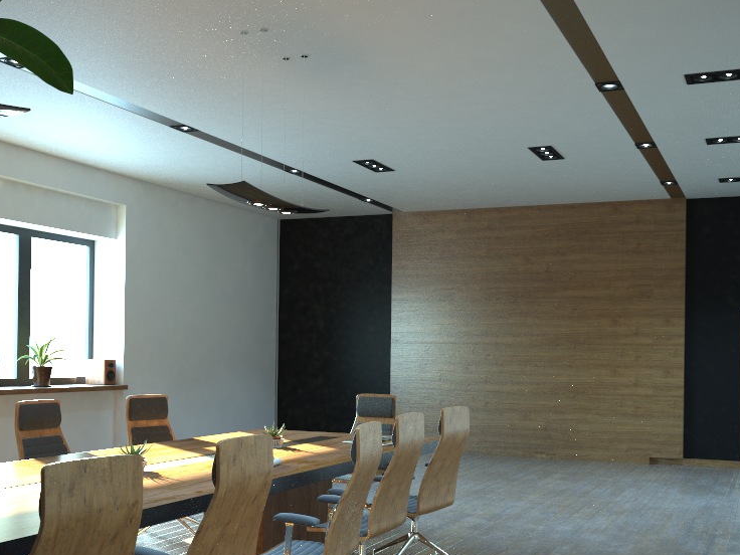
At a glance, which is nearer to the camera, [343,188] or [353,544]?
[353,544]

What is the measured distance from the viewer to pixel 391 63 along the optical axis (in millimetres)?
7005

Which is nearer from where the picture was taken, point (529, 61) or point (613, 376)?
point (529, 61)

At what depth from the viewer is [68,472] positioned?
2.85 meters

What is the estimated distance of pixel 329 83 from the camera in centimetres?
757

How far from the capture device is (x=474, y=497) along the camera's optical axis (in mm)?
9130

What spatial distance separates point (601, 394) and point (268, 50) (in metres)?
7.70

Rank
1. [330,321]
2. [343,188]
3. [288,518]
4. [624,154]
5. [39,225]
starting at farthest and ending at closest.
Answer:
[330,321], [343,188], [39,225], [624,154], [288,518]

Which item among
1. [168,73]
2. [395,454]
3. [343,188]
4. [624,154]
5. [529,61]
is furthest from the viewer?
[343,188]

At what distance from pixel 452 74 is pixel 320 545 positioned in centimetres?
401

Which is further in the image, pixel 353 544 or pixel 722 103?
pixel 722 103

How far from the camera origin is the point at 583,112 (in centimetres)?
816

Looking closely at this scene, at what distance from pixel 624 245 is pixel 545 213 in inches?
49.7

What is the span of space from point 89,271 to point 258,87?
5067 millimetres

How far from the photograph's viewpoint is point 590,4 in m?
5.73

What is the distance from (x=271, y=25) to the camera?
630cm

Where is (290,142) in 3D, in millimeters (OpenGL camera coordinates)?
(-836, 1418, -9633)

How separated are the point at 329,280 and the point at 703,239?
229 inches

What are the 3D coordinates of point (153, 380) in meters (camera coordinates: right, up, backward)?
(-2.89, -1.39, -12.04)

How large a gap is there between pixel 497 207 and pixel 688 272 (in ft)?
9.65

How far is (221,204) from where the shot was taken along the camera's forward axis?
13.6 meters

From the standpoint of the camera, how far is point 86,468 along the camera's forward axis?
291 cm

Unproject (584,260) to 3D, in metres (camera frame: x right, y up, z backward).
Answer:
(3.09, 0.24, -12.73)
